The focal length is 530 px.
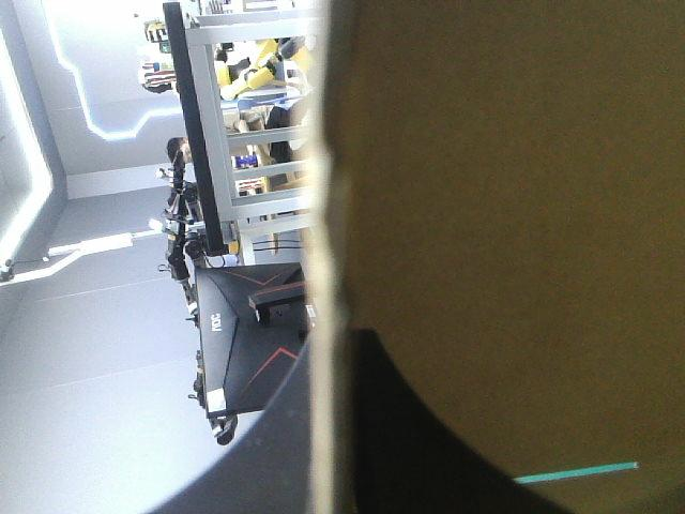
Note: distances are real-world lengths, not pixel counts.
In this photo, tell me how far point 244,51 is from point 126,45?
3.877 ft

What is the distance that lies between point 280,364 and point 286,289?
24.5 cm

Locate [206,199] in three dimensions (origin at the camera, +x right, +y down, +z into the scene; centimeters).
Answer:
(-43.3, -10.2, 173.7)

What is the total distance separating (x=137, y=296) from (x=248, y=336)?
6.073 feet

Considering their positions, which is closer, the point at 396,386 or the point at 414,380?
the point at 396,386

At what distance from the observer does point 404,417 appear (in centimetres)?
8.1

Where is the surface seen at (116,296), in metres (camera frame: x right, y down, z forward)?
(-1.284, 0.379, 3.083)

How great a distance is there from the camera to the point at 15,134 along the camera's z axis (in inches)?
149.89

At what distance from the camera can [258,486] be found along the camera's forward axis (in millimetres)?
63

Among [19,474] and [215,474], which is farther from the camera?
[19,474]

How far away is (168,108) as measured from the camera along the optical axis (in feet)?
13.920

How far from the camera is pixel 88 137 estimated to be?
166.51 inches

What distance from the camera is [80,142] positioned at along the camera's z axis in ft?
13.895

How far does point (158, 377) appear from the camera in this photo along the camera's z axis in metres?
2.568

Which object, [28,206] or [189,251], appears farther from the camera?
[28,206]

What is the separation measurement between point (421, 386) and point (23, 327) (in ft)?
10.657

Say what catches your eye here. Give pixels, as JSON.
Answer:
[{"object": "wall", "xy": [503, 214]}]

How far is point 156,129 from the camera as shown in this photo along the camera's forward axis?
429.8cm
